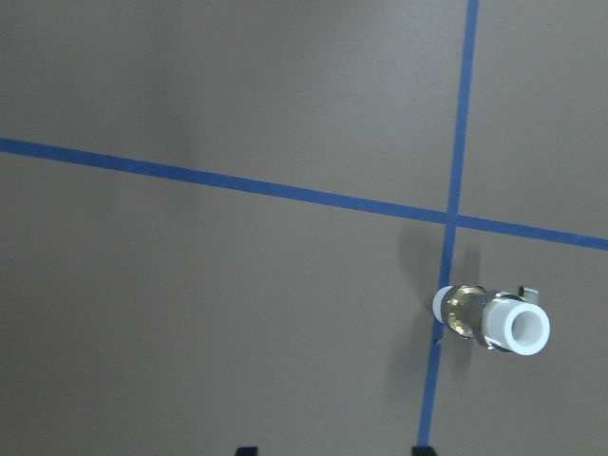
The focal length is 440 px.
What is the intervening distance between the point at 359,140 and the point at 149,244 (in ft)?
0.60

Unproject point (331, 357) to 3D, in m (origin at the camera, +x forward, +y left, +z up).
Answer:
(0.355, -0.022, -0.103)

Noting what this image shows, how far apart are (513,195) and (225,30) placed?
0.905 feet

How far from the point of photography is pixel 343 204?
357 mm

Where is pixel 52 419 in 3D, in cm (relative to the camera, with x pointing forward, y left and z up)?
(32.1, 18.4, -13.9)

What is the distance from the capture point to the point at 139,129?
1.083 feet

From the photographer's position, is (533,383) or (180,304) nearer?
(180,304)

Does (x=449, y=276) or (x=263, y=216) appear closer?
(x=263, y=216)

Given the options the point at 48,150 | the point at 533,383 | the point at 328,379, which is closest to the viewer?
the point at 48,150

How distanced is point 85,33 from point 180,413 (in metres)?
0.29

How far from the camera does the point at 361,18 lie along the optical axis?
360mm

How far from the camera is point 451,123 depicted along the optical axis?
0.37 m

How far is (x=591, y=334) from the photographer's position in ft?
1.30

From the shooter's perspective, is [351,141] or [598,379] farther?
[598,379]

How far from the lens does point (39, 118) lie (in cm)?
31.9

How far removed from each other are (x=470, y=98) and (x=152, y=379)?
34.5 centimetres

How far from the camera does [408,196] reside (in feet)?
1.20

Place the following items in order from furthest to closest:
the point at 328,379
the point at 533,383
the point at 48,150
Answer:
1. the point at 533,383
2. the point at 328,379
3. the point at 48,150

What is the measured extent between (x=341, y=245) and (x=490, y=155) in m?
0.15

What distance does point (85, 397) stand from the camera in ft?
1.06

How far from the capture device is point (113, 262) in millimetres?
328

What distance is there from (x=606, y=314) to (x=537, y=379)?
0.09 metres

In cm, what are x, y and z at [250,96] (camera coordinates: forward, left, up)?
(34.4, 4.2, 10.4)
